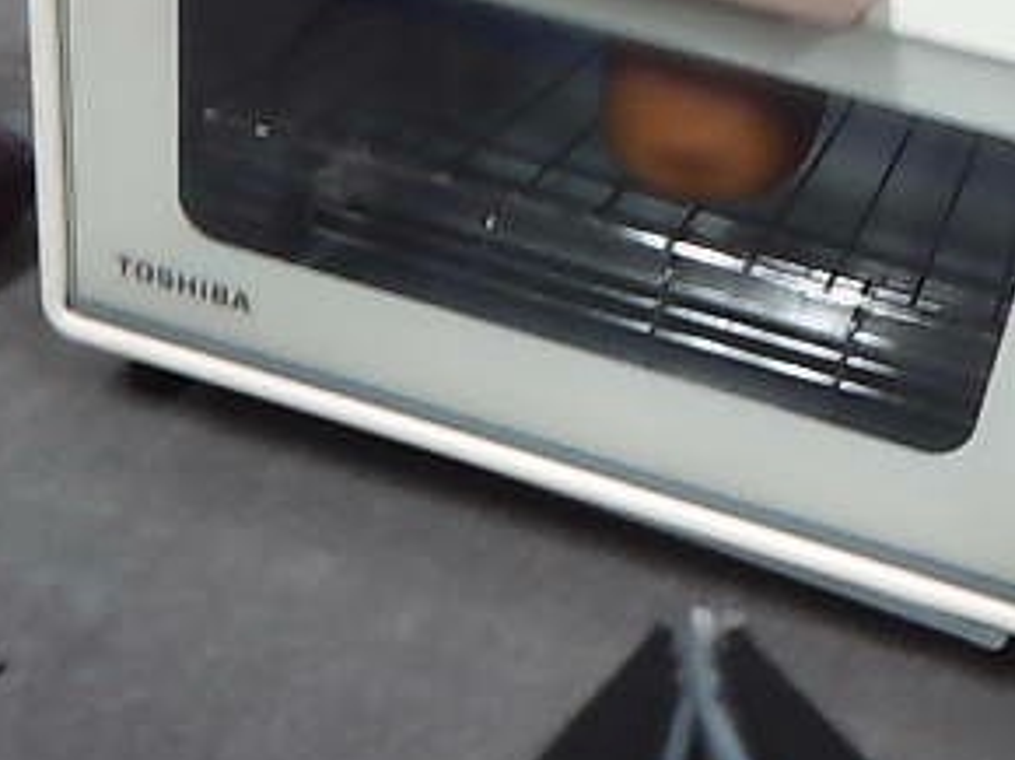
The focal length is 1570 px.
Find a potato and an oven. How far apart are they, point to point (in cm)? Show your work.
Potato: pixel (701, 127), depth ≈ 37.7 cm
Oven: pixel (617, 401), depth ≈ 41.7 cm
Difference across the image ≈ 7.0 cm
Depth difference = 41.7 - 37.7 = 4.0 cm
Distance = sqrt(difference across the image^2 + depth difference^2) = sqrt(7.0^2 + 4.0^2) = 8.1 cm
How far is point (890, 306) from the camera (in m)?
0.38
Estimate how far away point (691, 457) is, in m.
0.42
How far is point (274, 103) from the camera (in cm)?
40.6
